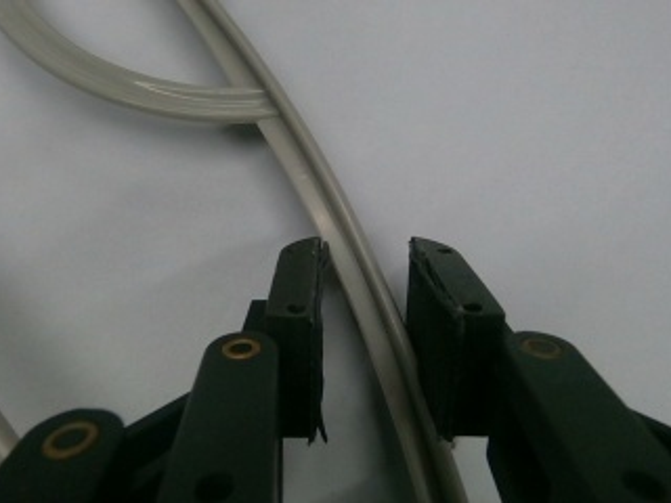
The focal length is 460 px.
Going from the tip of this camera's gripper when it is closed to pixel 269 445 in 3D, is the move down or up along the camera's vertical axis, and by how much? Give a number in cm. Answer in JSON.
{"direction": "down", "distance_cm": 1.6}

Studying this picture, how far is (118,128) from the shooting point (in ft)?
0.390

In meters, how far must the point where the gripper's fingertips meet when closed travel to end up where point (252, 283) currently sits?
0.028

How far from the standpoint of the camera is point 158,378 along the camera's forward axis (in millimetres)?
108

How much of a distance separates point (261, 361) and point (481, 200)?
10.4cm

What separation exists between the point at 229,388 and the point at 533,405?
4.1cm

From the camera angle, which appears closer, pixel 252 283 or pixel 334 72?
pixel 252 283

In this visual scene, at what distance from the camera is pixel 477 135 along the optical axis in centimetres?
15.1

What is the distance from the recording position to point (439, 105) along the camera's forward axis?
0.498 ft

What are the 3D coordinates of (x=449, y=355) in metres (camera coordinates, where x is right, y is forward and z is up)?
(0.019, 0.078, -0.018)

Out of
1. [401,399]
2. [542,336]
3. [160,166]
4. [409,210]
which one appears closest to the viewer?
[542,336]

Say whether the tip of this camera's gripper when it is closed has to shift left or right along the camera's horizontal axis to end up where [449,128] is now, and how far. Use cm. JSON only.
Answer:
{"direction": "right", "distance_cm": 3.1}

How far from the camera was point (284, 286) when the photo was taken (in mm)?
83

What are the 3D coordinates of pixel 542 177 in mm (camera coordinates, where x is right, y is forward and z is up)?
(67, 151, 24)

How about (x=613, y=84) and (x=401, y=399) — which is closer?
(x=401, y=399)

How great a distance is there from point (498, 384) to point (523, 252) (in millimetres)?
80

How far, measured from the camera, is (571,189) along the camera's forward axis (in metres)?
0.151

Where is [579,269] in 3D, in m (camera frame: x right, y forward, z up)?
(0.077, 0.146, -0.006)

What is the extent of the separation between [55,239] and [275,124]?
6.2cm

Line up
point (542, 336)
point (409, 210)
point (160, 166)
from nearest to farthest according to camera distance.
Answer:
point (542, 336)
point (160, 166)
point (409, 210)

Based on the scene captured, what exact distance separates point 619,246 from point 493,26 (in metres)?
0.086

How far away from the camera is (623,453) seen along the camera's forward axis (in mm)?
52

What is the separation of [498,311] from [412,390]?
0.033 metres

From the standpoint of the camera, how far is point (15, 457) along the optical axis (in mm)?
54

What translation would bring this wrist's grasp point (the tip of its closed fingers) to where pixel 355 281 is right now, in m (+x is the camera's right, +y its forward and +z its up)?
(-0.001, -0.005, -0.001)

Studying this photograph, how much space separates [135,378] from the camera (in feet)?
0.365

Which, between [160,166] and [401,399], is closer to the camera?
[401,399]
